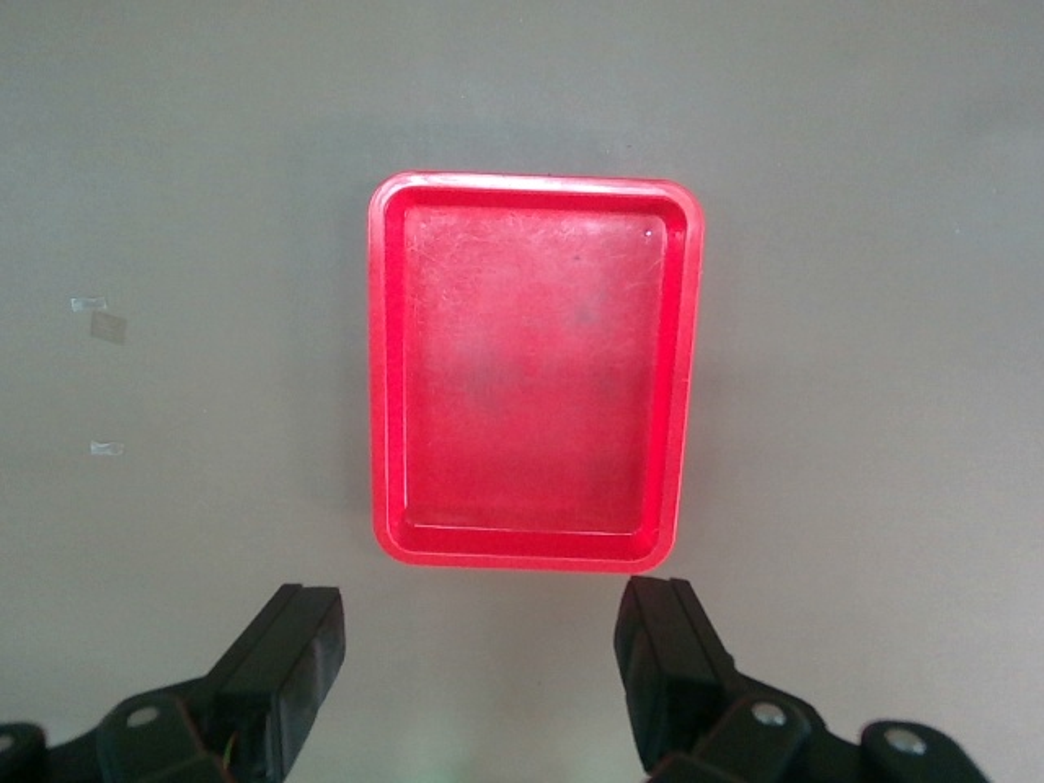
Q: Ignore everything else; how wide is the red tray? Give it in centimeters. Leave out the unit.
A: 26.4
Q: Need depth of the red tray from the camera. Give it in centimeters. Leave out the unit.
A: 53.9
